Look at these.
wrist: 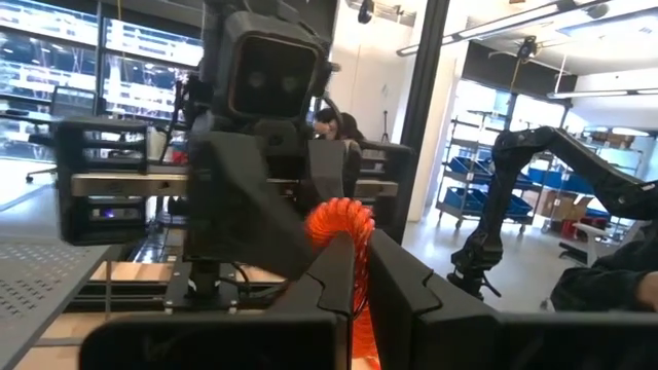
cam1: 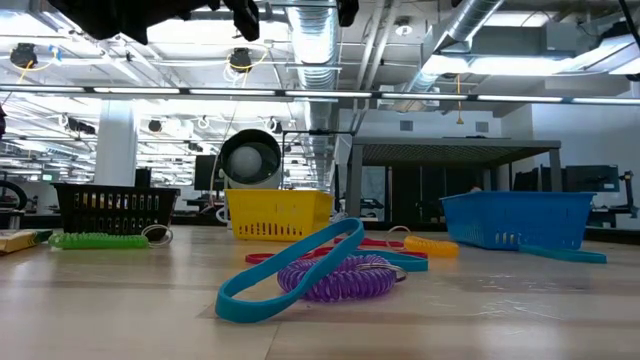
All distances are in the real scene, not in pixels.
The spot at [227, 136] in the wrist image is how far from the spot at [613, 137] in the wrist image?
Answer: 626.1 centimeters
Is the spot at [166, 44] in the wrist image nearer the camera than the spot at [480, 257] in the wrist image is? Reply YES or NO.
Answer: NO
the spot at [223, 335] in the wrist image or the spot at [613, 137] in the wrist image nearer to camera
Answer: the spot at [223, 335] in the wrist image
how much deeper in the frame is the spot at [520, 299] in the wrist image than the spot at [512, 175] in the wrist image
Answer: 218.6 centimeters
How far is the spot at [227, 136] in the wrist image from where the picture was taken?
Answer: 15.0 centimeters
